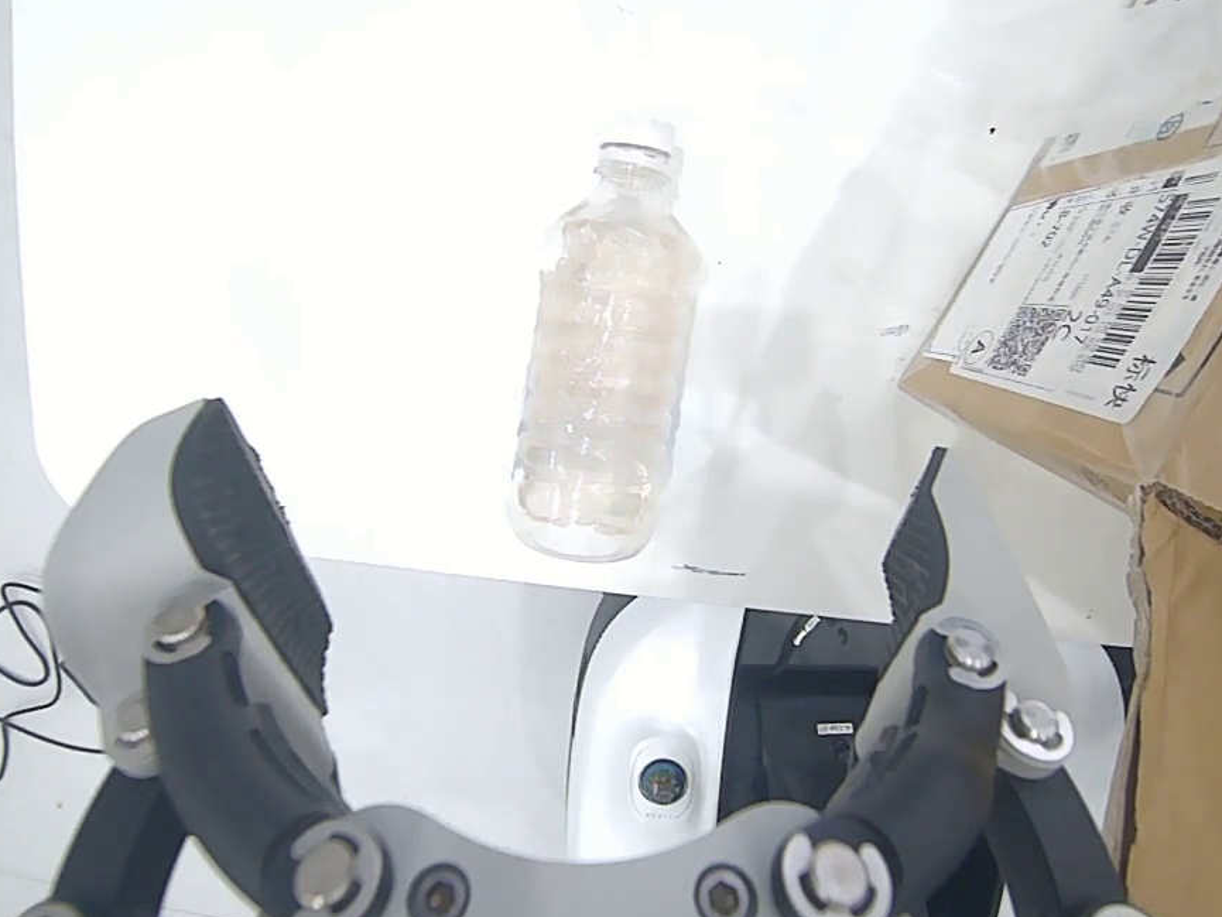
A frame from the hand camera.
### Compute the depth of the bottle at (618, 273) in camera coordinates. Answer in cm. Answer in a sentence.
The bottle at (618, 273) sits 26.8 cm from the camera.

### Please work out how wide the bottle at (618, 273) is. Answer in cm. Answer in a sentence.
The span of the bottle at (618, 273) from edge to edge is 6.5 cm.

